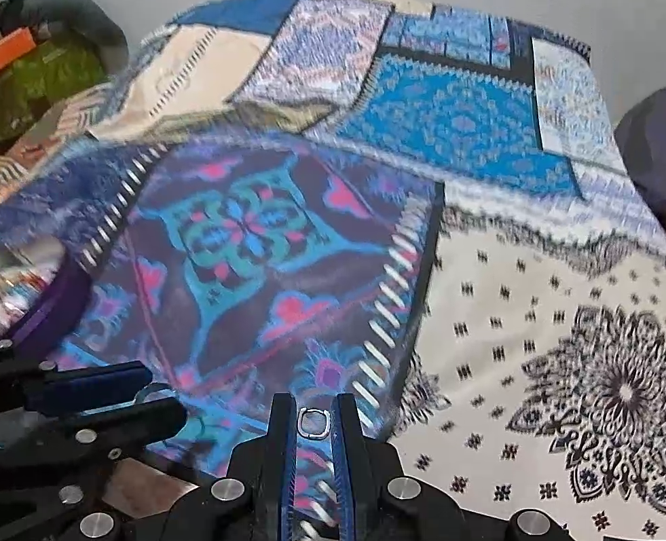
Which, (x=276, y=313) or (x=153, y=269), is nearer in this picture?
(x=276, y=313)

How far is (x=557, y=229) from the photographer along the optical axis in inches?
10.86

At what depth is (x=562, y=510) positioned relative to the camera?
0.105m

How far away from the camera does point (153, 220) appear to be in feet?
0.826

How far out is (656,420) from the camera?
0.416 ft

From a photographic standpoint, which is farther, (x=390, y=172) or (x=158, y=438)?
(x=390, y=172)

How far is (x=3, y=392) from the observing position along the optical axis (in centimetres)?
12.2

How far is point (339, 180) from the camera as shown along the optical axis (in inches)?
10.68

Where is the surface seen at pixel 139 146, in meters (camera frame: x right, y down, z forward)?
(-0.157, -0.105, 0.310)

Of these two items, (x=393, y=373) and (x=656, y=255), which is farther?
(x=656, y=255)

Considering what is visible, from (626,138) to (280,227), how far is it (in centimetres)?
131.7

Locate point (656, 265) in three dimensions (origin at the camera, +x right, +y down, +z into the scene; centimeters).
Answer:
(19.7, -0.8, 19.9)

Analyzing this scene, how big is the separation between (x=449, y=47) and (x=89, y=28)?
4.815ft

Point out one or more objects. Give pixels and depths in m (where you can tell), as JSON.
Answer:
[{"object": "small square silver ring", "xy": [313, 423]}, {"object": "dark pillow", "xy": [659, 155]}, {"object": "cluttered shelf", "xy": [21, 60], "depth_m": 1.069}]

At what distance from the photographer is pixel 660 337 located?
0.503ft

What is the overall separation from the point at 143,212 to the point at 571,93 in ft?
1.846

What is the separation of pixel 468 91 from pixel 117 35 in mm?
1552

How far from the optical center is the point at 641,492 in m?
0.104
